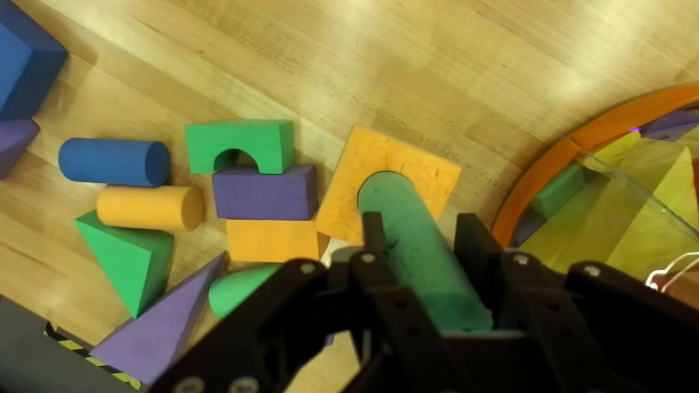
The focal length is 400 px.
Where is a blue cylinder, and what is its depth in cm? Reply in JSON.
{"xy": [111, 161], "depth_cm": 31.9}
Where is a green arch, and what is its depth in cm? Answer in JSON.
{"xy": [235, 143], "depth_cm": 29.9}
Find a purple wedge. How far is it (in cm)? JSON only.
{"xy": [158, 327], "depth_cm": 35.6}
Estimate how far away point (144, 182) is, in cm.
32.1
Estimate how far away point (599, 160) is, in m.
0.254
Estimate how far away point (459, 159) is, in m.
0.319
